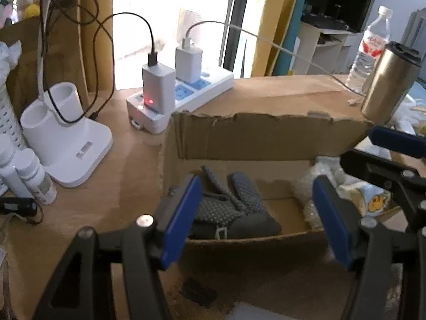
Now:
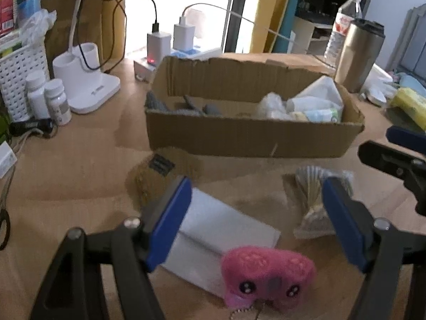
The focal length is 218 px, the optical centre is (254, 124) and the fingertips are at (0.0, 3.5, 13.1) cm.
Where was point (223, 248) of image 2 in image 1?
out of view
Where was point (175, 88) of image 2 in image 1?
[188, 150]
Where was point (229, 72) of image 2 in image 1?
[260, 129]
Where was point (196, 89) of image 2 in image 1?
[216, 151]
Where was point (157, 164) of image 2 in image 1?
[191, 291]
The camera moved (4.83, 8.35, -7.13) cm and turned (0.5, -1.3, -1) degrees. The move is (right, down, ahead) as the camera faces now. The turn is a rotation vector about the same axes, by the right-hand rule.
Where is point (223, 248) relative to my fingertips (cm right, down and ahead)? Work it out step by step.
Same point in image 1: out of view, so can't triangulate
Depth by eye ≈ 16.1 cm
Right of the camera ≈ -2.6 cm
Down from the camera ≈ 10.5 cm
From the fingertips = (right, down, depth) - fingertips = (-2.6, 10.5, 16.1) - (0.0, 3.5, 13.1) = (-2.6, 7.0, 3.0) cm
Between the fingers? no
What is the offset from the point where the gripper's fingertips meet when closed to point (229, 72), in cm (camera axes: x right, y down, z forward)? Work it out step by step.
Same point in image 1: (260, 129)
Lens distortion: small
Corrected for the turn = (260, 129) rotated by (-0.5, 1.3, 1) degrees = (265, 131)
Parallax in y = 131 - 72 = 59 px
Pixels from centre = 131 - 124 = 7 px
Depth = (focal length · move down - pixels from centre · move ahead) / parallax = (218 · 8.35 - 7 · (-7.13)) / 59 = (1820.3 - (-49.91)) / 59 = 1870.21 / 59 = 31.7 cm
Right of the camera ≈ -3.8 cm
Down from the camera ≈ -7.8 cm
From the fingertips = (right, down, depth) - fingertips = (-3.8, -7.8, 31.7) - (0.0, 3.5, 13.1) = (-3.8, -11.3, 18.6) cm
Between the fingers? no
